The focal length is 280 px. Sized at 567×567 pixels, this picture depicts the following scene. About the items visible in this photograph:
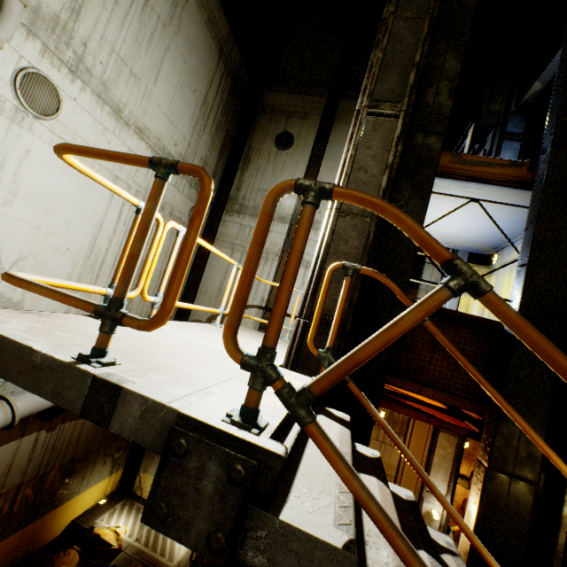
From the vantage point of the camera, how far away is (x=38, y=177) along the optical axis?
5.60 m

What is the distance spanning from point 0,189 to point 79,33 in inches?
137

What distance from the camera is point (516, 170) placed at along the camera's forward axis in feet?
13.4

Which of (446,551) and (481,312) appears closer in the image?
(446,551)

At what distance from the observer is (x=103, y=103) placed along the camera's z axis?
643 cm

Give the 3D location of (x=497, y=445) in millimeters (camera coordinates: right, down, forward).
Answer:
(2423, 1831, 3211)

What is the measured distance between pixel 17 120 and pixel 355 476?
7.38 m

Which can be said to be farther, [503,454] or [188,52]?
[188,52]

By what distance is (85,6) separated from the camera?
562cm

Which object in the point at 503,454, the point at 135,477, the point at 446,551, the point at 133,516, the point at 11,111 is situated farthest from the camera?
the point at 135,477

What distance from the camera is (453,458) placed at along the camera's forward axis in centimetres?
640

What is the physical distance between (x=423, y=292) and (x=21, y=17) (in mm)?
11075

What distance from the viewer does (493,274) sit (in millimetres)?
6105

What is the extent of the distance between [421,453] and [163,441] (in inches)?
278

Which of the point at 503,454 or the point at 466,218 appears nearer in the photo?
the point at 503,454

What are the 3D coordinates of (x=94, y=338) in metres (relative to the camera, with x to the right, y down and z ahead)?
(-1.45, 0.43, 2.18)

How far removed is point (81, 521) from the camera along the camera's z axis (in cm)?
872

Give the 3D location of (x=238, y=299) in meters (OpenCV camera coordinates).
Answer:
(-0.24, 0.09, 1.54)

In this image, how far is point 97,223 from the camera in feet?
23.1

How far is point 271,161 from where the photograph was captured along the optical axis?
1162 centimetres

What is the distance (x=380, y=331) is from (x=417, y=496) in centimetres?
703

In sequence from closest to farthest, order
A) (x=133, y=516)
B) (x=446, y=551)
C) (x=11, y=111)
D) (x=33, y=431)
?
(x=446, y=551) → (x=11, y=111) → (x=33, y=431) → (x=133, y=516)

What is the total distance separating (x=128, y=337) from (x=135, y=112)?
7180mm
